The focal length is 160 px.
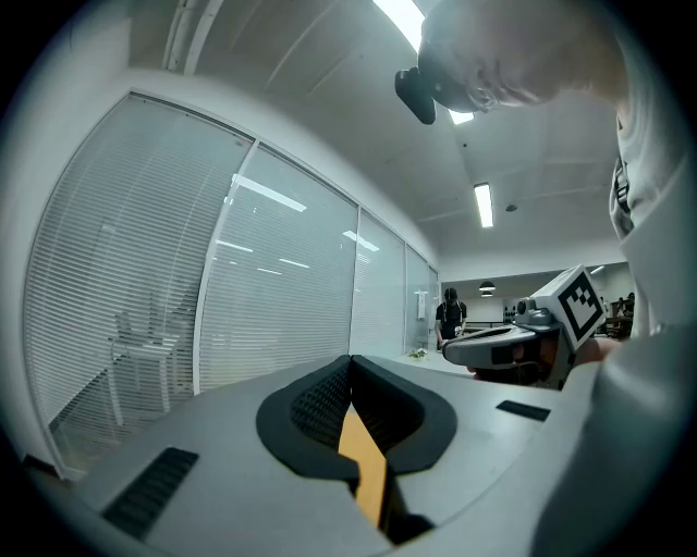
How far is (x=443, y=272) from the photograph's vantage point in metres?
3.936

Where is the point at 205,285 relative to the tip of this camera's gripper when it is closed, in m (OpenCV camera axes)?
(-0.773, -0.018, 0.601)

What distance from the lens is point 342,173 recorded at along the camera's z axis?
5.250ft

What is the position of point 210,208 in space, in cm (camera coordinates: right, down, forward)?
(-80.3, -41.1, 74.4)

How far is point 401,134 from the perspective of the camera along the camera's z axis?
1875mm

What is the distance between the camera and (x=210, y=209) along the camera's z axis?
2.439ft

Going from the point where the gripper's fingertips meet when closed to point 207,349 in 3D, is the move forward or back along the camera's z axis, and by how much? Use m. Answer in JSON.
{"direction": "forward", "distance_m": 0.570}

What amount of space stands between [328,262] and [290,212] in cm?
49.5

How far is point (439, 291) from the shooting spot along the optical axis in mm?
3787

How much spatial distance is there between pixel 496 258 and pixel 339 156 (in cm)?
413.2

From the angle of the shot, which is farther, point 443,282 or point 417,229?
point 443,282

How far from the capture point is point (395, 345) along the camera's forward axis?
6.735 feet

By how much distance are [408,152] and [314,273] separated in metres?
2.480

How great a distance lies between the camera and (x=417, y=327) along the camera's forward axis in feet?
8.619

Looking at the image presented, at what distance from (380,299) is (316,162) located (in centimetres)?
158.4

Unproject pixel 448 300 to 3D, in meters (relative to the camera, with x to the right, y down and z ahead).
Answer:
(1.658, 0.367, 2.510)

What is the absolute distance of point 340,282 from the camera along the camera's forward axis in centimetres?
143.7

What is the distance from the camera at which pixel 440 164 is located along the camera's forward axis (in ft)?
7.339

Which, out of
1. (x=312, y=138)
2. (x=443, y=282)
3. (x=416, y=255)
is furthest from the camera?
(x=443, y=282)

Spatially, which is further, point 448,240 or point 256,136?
point 448,240

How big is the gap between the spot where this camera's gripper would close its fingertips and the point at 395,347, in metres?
2.207

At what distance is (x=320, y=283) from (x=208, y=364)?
3.020 ft

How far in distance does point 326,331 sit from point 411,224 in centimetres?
248.3

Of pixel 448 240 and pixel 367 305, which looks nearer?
pixel 367 305

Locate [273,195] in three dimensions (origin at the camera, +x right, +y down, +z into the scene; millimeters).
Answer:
(-536, -597, 1037)

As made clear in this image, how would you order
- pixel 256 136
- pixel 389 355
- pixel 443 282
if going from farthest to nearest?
pixel 443 282, pixel 389 355, pixel 256 136

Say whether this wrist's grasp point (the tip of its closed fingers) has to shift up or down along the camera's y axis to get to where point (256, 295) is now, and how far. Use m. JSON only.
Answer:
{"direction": "down", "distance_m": 0.046}
